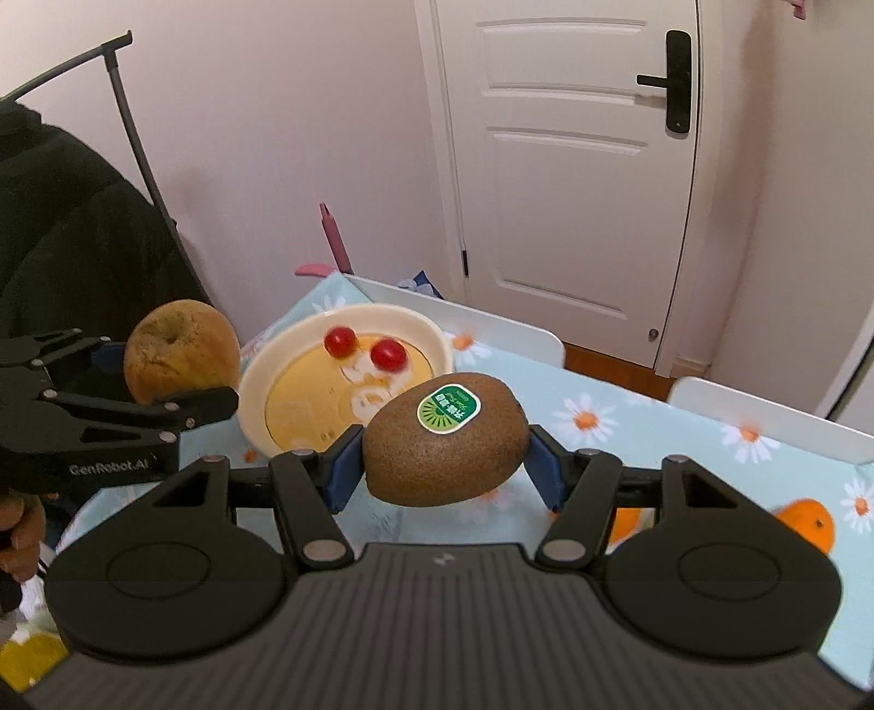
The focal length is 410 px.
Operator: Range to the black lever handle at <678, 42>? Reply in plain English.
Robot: It's roughly 66.6cm from the lens.
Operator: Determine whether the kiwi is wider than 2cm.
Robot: Yes
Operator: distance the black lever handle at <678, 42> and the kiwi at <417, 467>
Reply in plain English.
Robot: It comes to 109.4cm.
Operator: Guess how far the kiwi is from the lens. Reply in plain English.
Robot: Estimated at 11.5cm.
